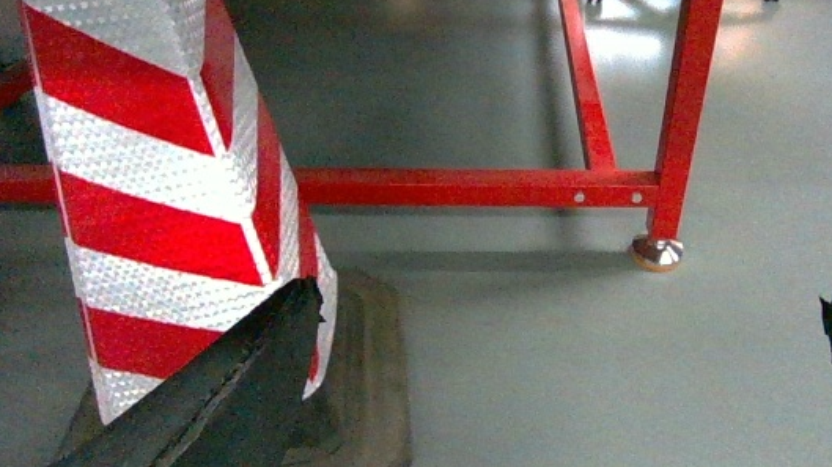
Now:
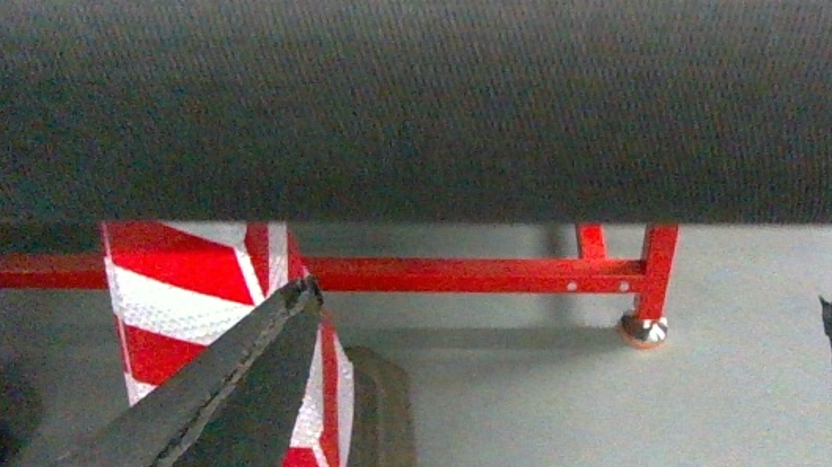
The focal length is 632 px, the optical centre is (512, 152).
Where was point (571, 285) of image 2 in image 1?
[579, 196]
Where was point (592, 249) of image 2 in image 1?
[601, 161]
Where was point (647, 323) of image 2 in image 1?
[660, 243]
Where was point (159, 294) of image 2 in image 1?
[101, 131]
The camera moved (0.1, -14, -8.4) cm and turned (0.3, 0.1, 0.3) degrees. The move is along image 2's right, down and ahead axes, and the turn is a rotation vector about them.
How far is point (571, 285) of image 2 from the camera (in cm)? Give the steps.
In image 1: (579, 196)
Lens distortion: small
Without the rotation = (579, 196) rotated by (-0.3, -0.1, -0.3) degrees = (578, 199)
Disparity in y = 199 − 285 = -86 px
Pixels from centre = 199 − 152 = 47 px
Depth = (focal length × move down − pixels from centre × move ahead) ÷ disparity = (632 × (-14) − 47 × (-8.4)) ÷ (-86) = (-8848 − (-394.8)) ÷ (-86) = -8453.2 ÷ (-86) = 98.3 cm
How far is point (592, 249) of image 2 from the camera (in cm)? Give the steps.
In image 1: (601, 161)
Lens distortion: small
Without the rotation = (601, 161) rotated by (-0.3, -0.1, -0.3) degrees = (600, 164)
Disparity in y = 164 − 249 = -85 px
Pixels from centre = 164 − 152 = 12 px
Depth = (focal length × move down − pixels from centre × move ahead) ÷ disparity = (632 × (-14) − 12 × (-8.4)) ÷ (-85) = (-8848 − (-100.8)) ÷ (-85) = -8747.2 ÷ (-85) = 102.9 cm
